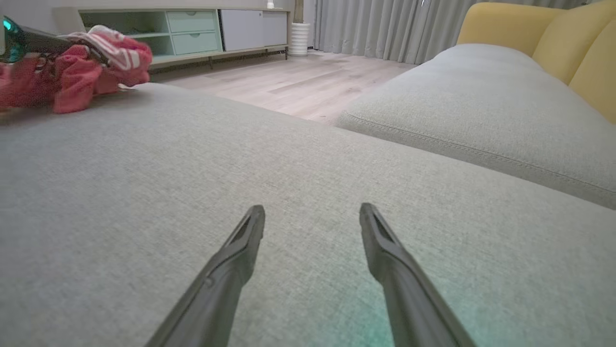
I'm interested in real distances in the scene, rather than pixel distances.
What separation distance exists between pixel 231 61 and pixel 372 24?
1.921 metres

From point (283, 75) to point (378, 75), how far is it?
94.4 cm

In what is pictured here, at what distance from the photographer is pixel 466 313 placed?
0.105 meters

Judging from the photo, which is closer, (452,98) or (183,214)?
(183,214)

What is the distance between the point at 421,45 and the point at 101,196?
3653 mm

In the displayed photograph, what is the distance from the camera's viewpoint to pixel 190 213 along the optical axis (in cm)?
14.7

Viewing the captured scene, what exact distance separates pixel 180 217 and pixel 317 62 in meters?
3.033

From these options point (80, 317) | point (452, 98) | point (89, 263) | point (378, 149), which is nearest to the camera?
point (80, 317)

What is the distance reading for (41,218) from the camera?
0.142 metres

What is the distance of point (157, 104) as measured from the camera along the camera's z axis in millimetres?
320

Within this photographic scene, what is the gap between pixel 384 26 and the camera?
9.901 feet

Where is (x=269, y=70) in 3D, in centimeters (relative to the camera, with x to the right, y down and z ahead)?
(-38.5, -121.1, 233.3)

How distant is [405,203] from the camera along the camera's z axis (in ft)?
0.541

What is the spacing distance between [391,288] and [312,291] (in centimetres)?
4.7

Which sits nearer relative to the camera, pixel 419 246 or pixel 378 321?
pixel 378 321

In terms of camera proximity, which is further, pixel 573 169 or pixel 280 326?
pixel 573 169

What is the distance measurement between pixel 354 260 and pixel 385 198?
0.202ft

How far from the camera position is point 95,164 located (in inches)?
7.54

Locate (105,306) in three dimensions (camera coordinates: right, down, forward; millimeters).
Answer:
(-90, 50, 102)

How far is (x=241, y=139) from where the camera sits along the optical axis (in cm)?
23.6

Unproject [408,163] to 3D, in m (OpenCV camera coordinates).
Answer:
(0.094, -0.027, 0.222)

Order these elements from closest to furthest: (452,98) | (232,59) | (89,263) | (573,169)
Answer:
(89,263) < (573,169) < (452,98) < (232,59)

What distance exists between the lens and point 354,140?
10.55 inches
